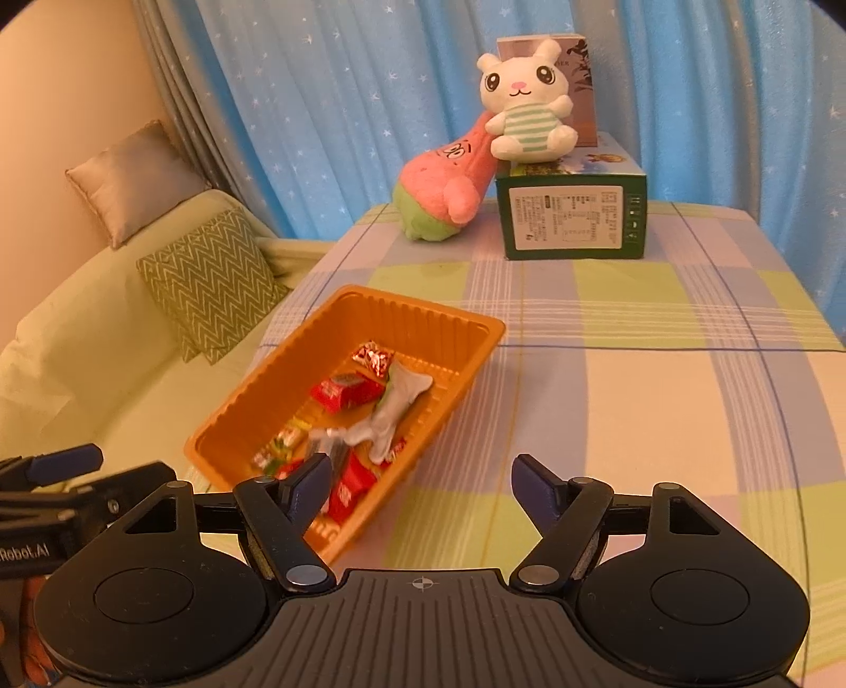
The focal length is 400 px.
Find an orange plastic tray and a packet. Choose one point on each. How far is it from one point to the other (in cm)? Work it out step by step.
Orange plastic tray: at (444, 342), depth ≈ 40.9 cm
Packet: at (348, 390), depth ≈ 38.9 cm
Gap across the image ≈ 10.9 cm
Depth gap = 40.9 - 38.9 = 2.0 cm
Total distance = √(gap across the image² + depth gap²) = √(10.9² + 2.0²) = 11.1 cm
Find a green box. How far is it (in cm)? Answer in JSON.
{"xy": [582, 204], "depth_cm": 45.7}
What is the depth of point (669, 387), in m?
0.339
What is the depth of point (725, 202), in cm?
58.2
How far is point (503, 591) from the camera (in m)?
0.053
